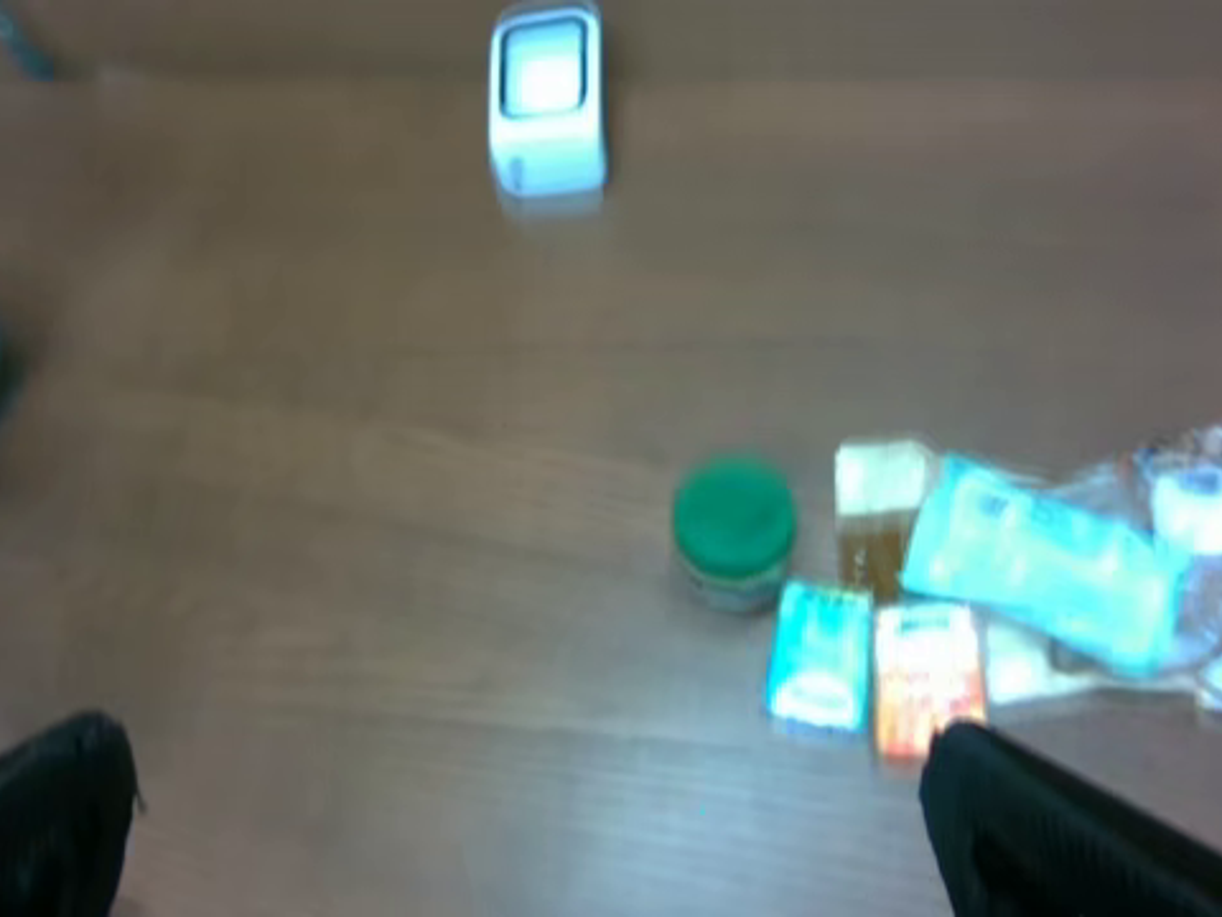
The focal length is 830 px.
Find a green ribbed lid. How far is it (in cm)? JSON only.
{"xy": [731, 505], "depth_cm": 44.3}
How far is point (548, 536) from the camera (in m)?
0.551
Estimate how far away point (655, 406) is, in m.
0.576
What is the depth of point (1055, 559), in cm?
41.9
